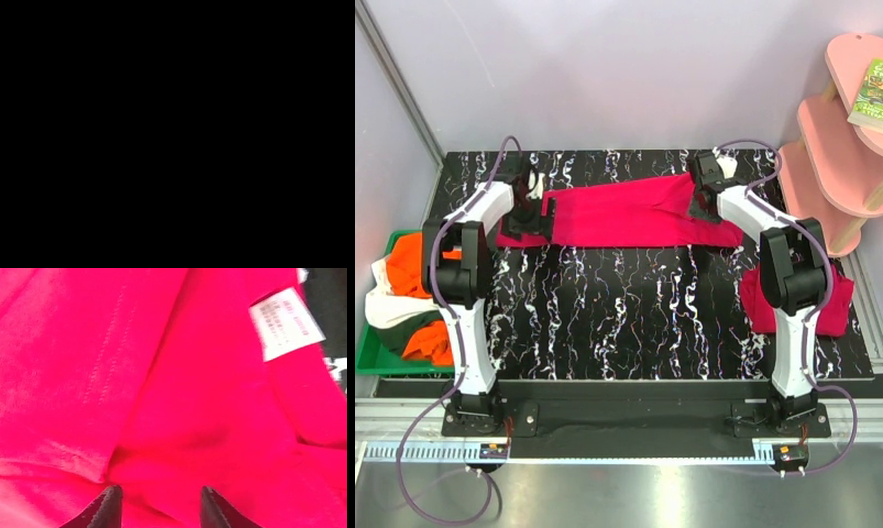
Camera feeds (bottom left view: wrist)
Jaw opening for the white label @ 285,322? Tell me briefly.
In reality, the white label @ 285,322 is 2.1 centimeters wide.

